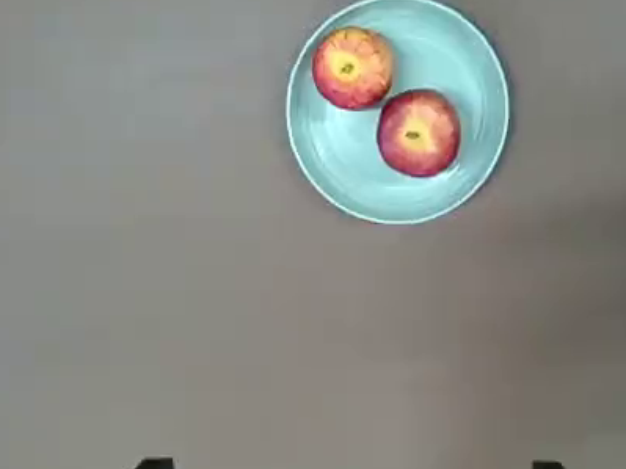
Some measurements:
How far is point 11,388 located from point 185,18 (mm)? Approximately 457 mm
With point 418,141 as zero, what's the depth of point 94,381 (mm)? Approximately 198 mm
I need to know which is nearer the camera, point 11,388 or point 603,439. Point 603,439
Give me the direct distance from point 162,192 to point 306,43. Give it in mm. Approximately 205 mm
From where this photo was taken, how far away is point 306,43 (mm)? Approximately 572 mm
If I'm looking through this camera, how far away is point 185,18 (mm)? Approximately 587 mm
